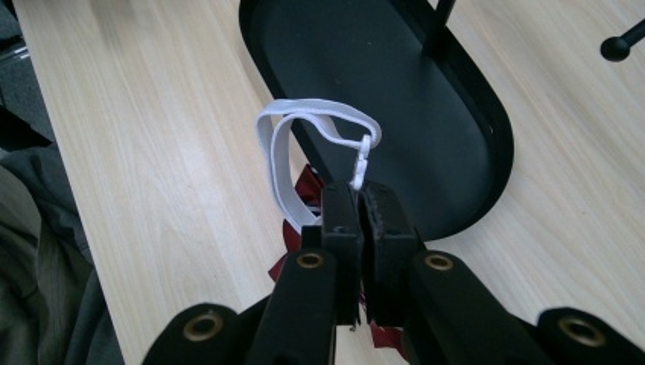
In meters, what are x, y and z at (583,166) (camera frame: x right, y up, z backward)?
(0.218, 0.013, -0.274)

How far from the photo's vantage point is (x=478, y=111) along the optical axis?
0.937 ft

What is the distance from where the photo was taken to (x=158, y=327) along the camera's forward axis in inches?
10.72

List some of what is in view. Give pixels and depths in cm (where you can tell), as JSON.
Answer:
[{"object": "small white plastic hook", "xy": [364, 155]}, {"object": "ball-tipped peg", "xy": [616, 47], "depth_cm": 10.5}]

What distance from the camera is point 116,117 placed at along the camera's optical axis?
0.315 meters

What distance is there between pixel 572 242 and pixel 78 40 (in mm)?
496

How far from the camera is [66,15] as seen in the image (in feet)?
1.129

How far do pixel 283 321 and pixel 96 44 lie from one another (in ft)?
1.289

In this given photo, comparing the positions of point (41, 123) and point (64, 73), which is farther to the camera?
point (41, 123)

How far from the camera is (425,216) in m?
0.274

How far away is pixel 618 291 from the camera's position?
253 millimetres

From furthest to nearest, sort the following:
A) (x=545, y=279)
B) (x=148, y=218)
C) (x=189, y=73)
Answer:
(x=189, y=73) > (x=148, y=218) > (x=545, y=279)

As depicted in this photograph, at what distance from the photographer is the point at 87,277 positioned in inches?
14.79

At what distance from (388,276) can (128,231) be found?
285 millimetres

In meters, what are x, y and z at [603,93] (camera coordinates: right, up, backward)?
(0.244, 0.077, -0.285)

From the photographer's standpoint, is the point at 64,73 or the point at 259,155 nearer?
the point at 259,155

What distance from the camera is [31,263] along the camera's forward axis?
0.363 meters

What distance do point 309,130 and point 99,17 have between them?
256 millimetres
